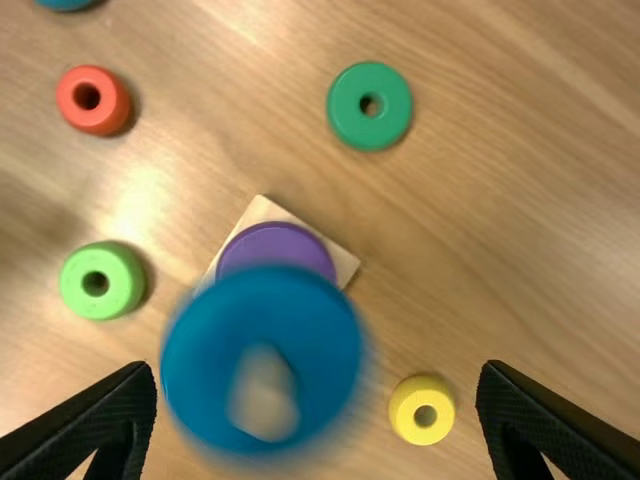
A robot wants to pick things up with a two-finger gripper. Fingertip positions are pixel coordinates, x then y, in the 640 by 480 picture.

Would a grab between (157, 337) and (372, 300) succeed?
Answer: Yes

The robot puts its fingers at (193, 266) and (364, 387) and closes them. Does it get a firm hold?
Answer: Yes

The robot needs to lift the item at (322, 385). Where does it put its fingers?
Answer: [[155, 335], [378, 357]]

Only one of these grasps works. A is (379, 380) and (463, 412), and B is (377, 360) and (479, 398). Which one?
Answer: A

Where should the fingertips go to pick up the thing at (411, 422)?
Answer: [[379, 429], [457, 378]]

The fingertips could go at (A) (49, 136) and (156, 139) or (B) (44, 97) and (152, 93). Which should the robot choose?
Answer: B

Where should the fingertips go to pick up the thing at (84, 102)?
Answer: [[78, 147], [121, 60]]

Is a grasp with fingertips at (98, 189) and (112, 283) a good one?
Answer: No

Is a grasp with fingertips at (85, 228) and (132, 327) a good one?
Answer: Yes

